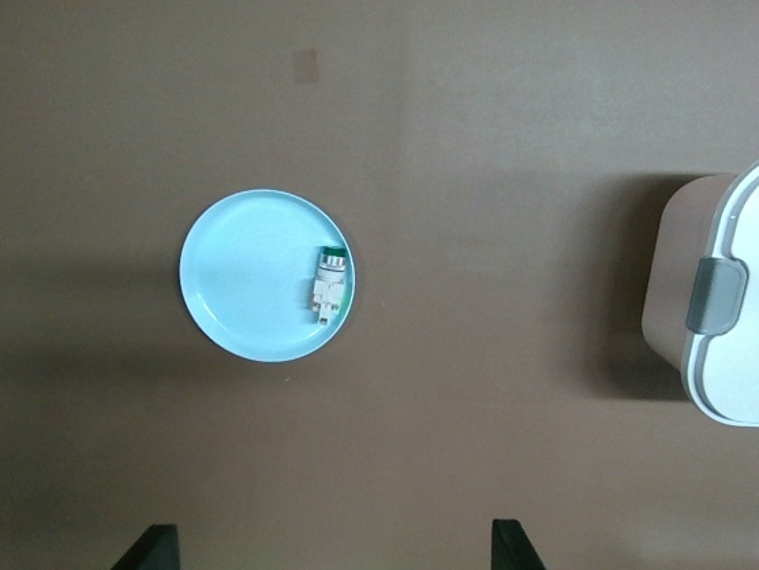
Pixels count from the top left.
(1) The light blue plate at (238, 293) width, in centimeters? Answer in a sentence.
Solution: The light blue plate at (238, 293) has a width of 18.5 centimeters.
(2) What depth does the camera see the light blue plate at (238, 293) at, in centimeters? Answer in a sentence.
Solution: The distance between the lens and the light blue plate at (238, 293) is 57.7 centimeters.
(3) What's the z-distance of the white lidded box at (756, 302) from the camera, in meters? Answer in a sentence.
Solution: The white lidded box at (756, 302) appears at a camera distance of 0.436 meters.
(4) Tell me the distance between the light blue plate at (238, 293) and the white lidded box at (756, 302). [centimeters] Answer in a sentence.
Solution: Going straight from the light blue plate at (238, 293) to the white lidded box at (756, 302) covers 48.7 centimeters.
